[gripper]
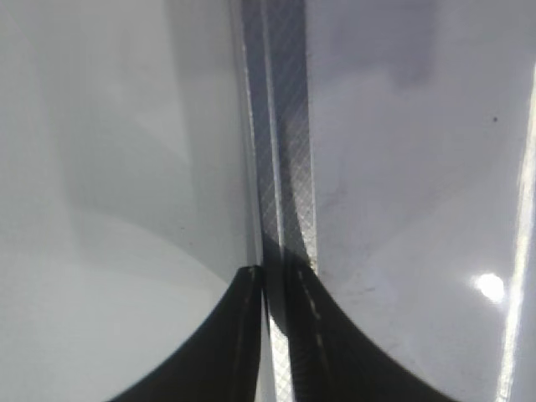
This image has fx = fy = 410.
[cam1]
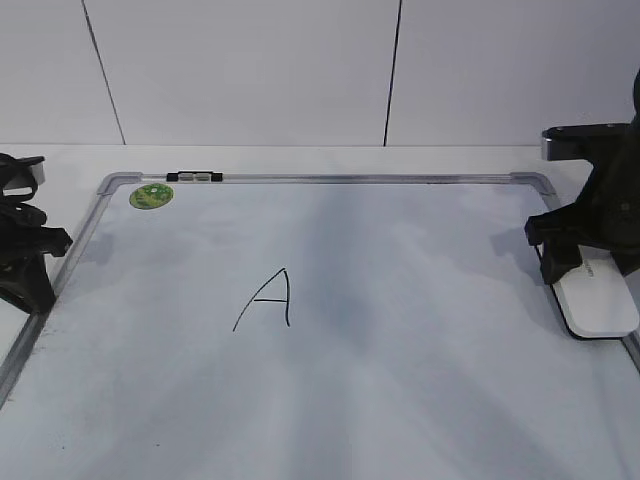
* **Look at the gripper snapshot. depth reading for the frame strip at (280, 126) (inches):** 4
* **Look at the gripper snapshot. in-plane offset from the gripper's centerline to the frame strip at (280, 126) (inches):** right 0, up 2
